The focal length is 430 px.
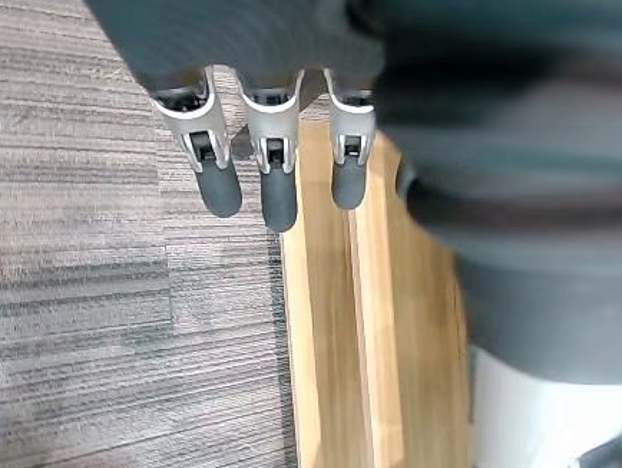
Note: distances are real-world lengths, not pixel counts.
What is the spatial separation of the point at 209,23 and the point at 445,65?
4.0 cm

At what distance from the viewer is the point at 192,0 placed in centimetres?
6.8

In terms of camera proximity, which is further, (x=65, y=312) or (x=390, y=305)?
(x=65, y=312)

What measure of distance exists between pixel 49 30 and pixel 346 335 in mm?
502

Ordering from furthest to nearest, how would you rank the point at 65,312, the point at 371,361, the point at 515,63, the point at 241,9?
the point at 65,312
the point at 371,361
the point at 241,9
the point at 515,63

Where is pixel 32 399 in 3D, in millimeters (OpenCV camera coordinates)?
(-322, 192, 485)

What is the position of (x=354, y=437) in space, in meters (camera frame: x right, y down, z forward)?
(0.058, 0.266, 0.544)

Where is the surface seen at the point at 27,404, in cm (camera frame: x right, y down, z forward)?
(-32.6, 19.6, 48.2)

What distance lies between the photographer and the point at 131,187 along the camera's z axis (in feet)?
1.806

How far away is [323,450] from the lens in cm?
52.6

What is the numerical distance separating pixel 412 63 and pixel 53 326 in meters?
0.560

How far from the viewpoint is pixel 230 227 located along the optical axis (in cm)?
60.3

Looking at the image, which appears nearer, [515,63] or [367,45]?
[515,63]

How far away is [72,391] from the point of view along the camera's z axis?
0.502 m

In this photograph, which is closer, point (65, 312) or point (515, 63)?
point (515, 63)

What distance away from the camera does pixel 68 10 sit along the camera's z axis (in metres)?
0.540

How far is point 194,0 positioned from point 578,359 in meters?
0.073

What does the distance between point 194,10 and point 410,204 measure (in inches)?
1.74

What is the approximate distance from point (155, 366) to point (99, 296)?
0.112 metres

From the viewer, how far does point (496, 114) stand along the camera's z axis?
0.049 m

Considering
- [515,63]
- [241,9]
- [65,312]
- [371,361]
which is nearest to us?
[515,63]

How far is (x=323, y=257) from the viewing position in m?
0.539

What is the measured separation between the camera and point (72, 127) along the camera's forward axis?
0.529 meters
